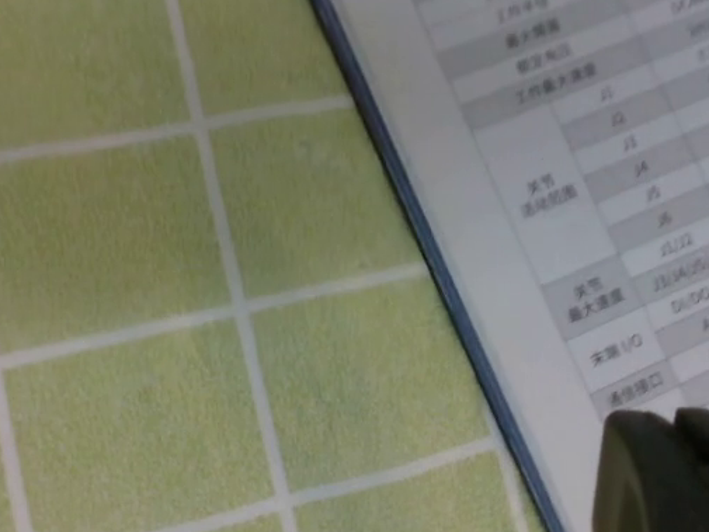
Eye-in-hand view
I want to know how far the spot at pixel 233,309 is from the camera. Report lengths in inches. 7.0 in.
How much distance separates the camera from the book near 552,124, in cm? The book near 552,124 sits about 20.0 cm away.
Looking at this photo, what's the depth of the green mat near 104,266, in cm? Maybe 17.4 cm.
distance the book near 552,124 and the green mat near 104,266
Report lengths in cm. Roughly 10.6 cm.
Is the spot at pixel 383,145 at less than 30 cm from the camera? Yes
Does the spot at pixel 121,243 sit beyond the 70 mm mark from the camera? Yes
